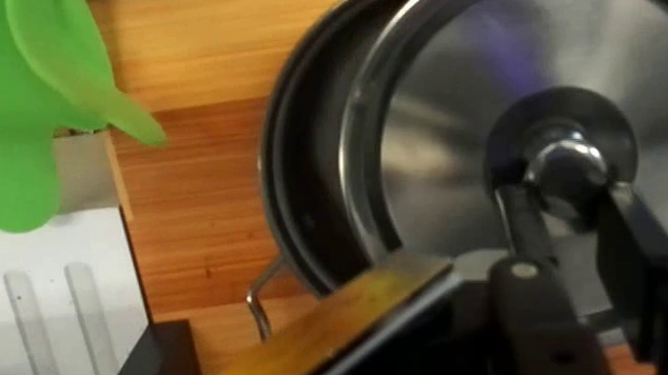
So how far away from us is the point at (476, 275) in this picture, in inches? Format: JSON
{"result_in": 5.1}
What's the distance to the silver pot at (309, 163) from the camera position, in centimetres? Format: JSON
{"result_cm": 19.7}
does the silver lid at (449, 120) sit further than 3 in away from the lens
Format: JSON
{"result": true}
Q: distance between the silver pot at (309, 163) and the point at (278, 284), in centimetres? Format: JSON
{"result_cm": 5.2}
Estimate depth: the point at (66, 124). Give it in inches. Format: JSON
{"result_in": 8.6}
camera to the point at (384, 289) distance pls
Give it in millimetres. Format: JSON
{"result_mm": 120}
